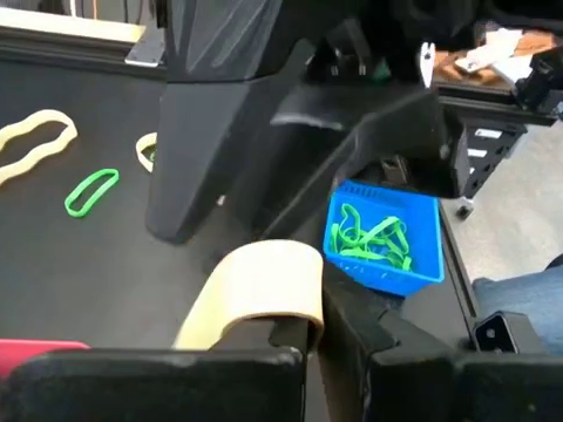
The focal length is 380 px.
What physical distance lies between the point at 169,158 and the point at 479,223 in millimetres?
1737

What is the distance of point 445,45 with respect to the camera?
0.397 ft

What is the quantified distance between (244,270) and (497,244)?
1700 millimetres

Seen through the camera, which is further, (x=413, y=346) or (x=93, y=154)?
(x=93, y=154)

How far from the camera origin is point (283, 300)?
0.078 m

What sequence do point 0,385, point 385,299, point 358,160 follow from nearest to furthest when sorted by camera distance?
1. point 358,160
2. point 0,385
3. point 385,299

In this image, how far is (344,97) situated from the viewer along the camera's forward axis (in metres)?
0.120

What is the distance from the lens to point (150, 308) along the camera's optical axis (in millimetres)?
349

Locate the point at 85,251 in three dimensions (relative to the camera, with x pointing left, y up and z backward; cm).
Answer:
(19.9, -4.1, -37.8)

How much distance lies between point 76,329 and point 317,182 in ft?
1.026

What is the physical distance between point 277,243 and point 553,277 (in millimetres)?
714

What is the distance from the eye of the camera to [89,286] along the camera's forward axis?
0.354 metres

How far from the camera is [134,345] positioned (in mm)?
325

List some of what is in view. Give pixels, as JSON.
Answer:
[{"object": "band", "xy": [259, 287]}]

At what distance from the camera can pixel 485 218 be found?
63.91 inches

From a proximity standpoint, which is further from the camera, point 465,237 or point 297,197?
point 465,237

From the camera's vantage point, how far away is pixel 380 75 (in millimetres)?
126

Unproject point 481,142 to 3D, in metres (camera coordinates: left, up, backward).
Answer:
(-0.350, 0.120, -0.670)
